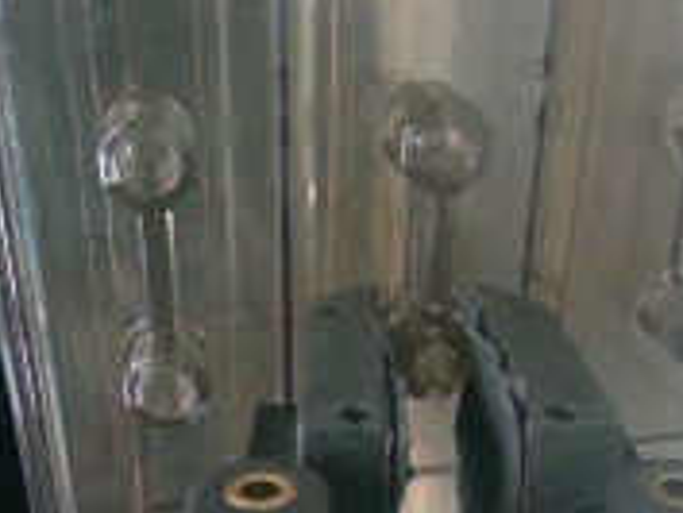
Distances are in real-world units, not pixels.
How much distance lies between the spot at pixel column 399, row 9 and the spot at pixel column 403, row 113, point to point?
0.9cm.
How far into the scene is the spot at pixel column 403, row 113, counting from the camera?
8.1cm.
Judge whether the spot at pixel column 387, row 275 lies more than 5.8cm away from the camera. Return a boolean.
True
